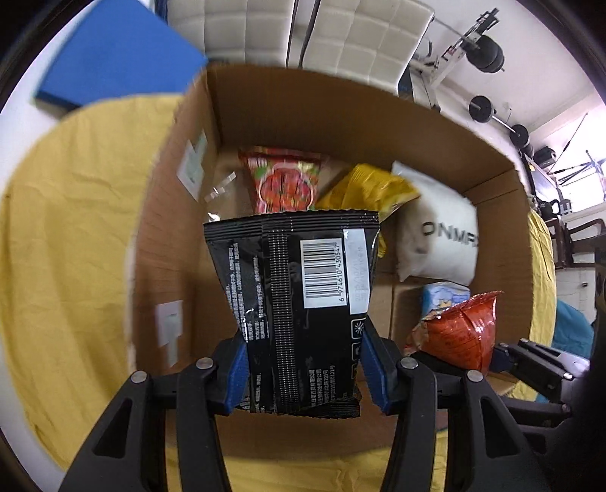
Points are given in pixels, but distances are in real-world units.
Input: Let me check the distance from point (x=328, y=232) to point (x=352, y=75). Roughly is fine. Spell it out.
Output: ninety-three centimetres
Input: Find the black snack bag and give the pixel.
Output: (x=299, y=295)
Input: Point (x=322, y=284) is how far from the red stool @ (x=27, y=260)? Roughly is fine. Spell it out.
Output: not in the image
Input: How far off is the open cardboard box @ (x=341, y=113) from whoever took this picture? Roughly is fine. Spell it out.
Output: nineteen centimetres
